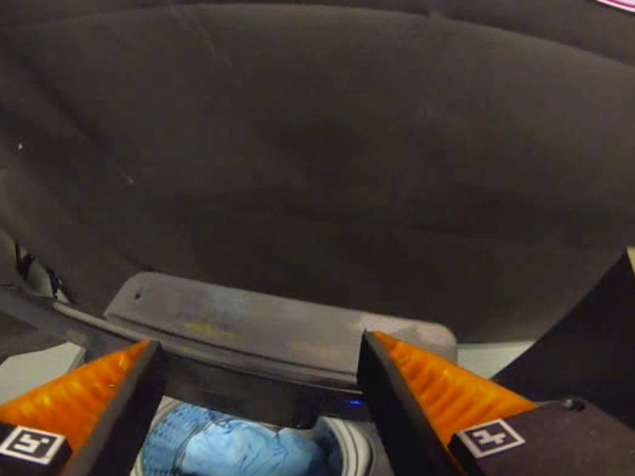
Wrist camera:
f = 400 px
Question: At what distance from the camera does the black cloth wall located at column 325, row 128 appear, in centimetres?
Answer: 51.7 centimetres

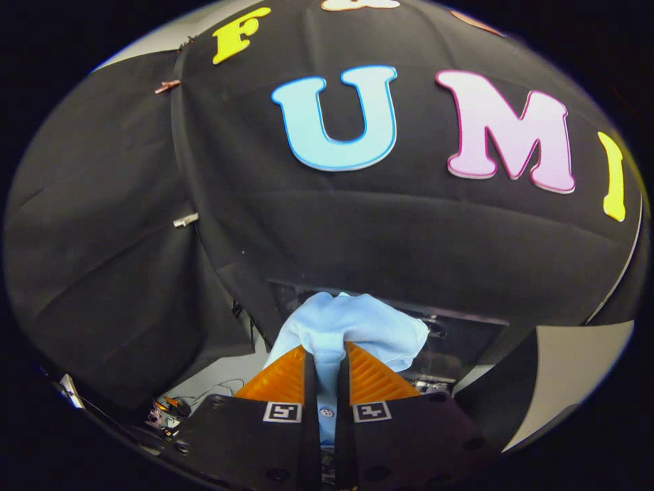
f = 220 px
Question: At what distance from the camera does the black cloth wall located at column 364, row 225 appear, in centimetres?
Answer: 58.4 centimetres

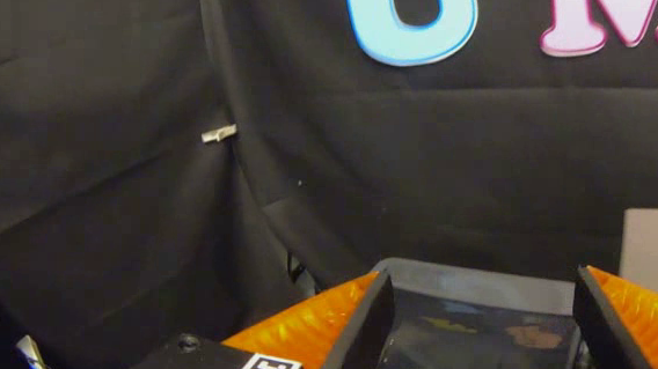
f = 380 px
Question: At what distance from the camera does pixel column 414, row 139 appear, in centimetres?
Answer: 80.7 centimetres

